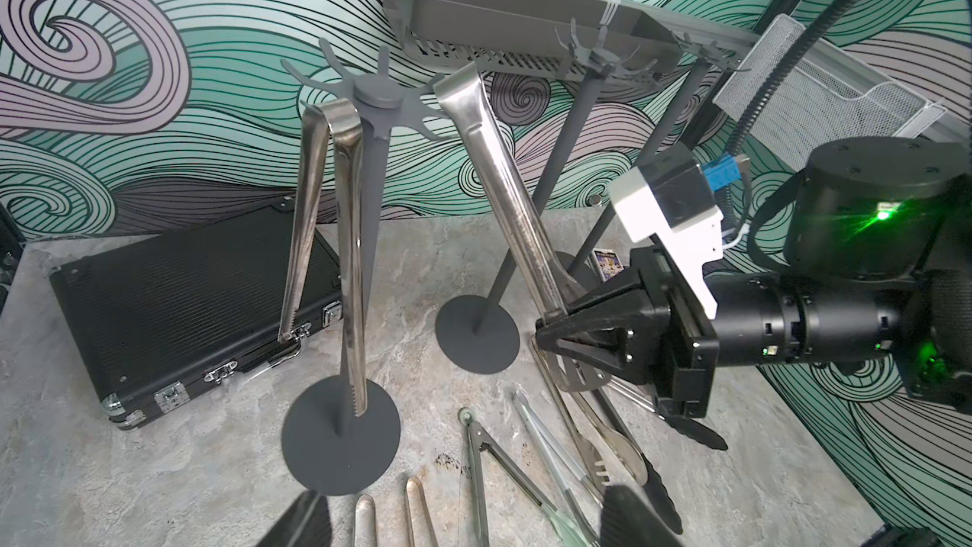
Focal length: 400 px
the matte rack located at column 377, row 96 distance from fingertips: 18.1 centimetres
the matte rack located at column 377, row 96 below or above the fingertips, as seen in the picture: above
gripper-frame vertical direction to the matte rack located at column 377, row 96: up
